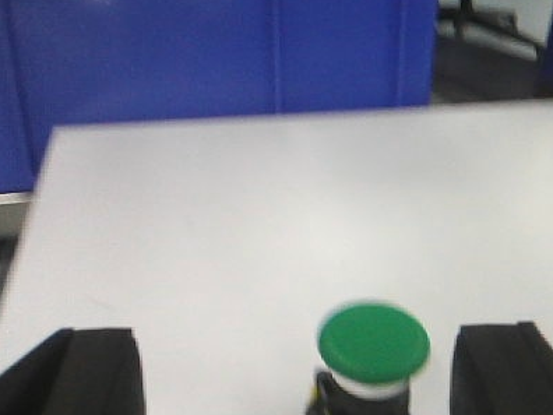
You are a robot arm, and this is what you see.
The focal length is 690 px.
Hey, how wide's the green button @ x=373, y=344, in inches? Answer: 1.4
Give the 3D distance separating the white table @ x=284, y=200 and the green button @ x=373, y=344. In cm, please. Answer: 22.0
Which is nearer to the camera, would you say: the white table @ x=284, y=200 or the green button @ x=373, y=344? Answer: green button
